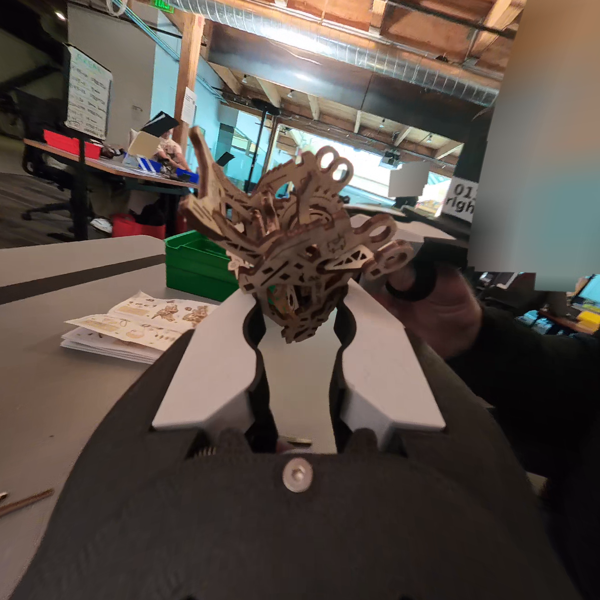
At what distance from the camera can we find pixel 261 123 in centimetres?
344.4

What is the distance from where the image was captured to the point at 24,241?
1.969 metres

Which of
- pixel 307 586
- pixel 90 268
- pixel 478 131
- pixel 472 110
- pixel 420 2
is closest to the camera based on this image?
pixel 307 586

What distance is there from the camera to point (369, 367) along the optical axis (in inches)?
3.00

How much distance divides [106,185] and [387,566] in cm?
318.5

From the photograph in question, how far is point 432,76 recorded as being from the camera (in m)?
3.009

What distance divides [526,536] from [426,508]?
0.018 metres

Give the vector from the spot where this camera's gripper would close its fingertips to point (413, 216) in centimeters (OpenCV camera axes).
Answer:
(9.2, -5.3, 5.4)

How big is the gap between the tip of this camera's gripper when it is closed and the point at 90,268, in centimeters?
56.5

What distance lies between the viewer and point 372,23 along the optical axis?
301.5cm

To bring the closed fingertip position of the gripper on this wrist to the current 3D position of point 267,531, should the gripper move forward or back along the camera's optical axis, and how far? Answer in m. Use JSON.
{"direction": "back", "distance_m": 0.109}

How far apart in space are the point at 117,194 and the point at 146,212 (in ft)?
1.015

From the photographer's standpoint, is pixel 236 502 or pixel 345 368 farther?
pixel 345 368

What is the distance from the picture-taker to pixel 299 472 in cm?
5.2

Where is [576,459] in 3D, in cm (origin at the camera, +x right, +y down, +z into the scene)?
(26.6, 15.4, 24.2)

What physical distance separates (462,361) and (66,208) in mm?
3480

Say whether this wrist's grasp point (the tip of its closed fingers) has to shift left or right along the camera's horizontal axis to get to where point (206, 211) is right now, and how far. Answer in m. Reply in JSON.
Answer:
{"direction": "left", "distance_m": 0.031}

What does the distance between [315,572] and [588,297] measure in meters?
4.738

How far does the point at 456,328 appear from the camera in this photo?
0.221 m

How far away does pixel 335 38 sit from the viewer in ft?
9.800

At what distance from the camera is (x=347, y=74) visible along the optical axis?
355.6cm

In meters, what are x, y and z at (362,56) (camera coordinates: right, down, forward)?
(0.748, -2.942, 3.036)

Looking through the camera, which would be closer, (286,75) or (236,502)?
(236,502)

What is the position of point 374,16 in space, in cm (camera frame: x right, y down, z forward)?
(86.4, -327.7, 290.6)

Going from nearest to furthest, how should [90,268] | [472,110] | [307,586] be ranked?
[307,586]
[90,268]
[472,110]

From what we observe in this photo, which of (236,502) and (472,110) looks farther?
(472,110)

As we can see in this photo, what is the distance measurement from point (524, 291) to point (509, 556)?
8.135 ft
